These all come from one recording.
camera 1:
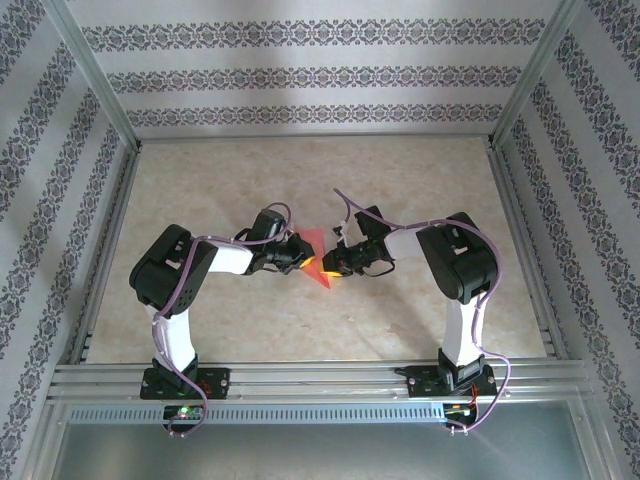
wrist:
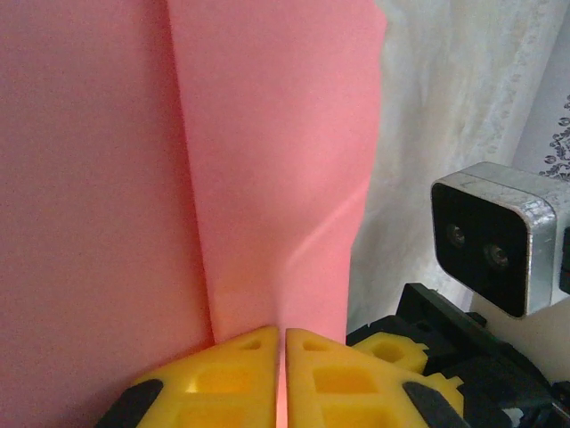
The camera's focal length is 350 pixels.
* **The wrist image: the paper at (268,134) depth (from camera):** 0.08 m.
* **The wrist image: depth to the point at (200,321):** 0.08 m.
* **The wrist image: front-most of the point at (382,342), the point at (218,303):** The point at (218,303).
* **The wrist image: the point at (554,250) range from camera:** 0.10 m.
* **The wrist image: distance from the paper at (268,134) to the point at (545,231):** 0.08 m.
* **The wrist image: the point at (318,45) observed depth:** 0.09 m.
